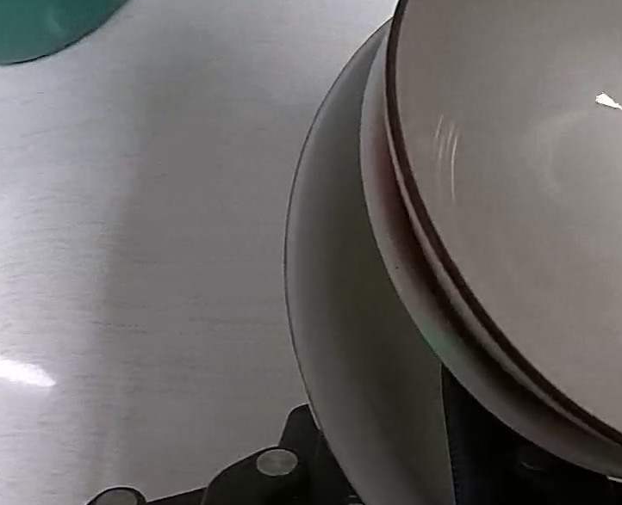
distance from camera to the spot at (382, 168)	2.7 inches
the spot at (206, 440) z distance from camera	9.0 inches
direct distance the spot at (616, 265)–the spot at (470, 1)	2.7 inches
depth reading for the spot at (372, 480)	3.1 inches
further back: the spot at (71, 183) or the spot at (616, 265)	The spot at (71, 183)
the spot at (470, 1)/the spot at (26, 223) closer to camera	The spot at (470, 1)
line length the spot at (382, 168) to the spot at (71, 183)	10.2 inches
